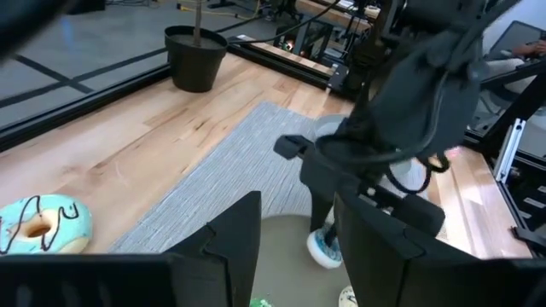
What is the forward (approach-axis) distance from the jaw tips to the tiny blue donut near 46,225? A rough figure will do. 13 cm ahead.
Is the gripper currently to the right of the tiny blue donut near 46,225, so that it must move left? Yes
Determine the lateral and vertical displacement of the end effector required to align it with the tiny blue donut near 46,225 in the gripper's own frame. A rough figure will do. Move 23 cm to the left and 10 cm down.
